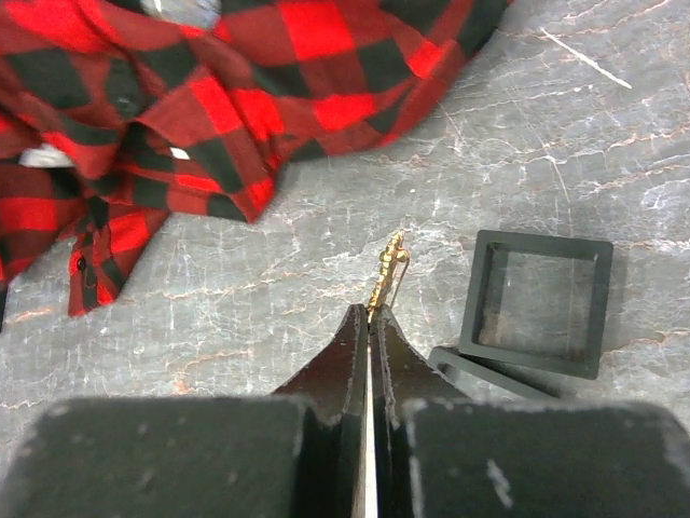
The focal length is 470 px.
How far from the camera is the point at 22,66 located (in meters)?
0.285

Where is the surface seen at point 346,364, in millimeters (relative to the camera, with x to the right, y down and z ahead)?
(1, 21, 95)

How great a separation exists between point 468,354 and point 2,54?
31.3cm

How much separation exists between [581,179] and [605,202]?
0.019 meters

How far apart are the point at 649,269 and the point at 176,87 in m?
0.291

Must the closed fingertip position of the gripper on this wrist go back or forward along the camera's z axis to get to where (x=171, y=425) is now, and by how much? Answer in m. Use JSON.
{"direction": "back", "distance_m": 0.115}

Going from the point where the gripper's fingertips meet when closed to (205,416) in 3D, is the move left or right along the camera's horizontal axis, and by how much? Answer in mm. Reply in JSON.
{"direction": "left", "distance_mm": 18}

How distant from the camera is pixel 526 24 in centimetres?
29.0

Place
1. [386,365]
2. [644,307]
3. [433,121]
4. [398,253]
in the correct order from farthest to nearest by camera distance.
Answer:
[433,121], [644,307], [398,253], [386,365]

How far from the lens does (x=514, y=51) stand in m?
0.290

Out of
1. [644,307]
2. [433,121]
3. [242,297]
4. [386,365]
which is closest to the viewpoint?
[386,365]

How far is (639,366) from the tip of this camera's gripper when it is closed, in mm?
162

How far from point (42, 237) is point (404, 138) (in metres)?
0.328

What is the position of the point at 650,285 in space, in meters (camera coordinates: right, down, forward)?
(0.157, 0.014, 0.228)

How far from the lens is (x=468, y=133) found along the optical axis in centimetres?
29.3

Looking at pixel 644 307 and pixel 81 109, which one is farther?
pixel 81 109

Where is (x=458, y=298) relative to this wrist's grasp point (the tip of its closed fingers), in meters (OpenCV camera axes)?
(0.060, 0.006, 0.125)

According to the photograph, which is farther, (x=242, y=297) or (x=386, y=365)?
(x=242, y=297)

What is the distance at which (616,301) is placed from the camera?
0.769 ft

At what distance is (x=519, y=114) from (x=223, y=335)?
25.4cm

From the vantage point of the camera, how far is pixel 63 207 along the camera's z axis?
41.9 cm

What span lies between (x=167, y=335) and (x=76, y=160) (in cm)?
14.3

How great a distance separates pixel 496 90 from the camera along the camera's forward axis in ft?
0.954

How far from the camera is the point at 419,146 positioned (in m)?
0.308

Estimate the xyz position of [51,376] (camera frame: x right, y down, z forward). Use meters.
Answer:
(-0.263, 0.105, 0.434)

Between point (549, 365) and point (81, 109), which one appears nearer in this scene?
point (549, 365)

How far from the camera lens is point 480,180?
28.3 centimetres
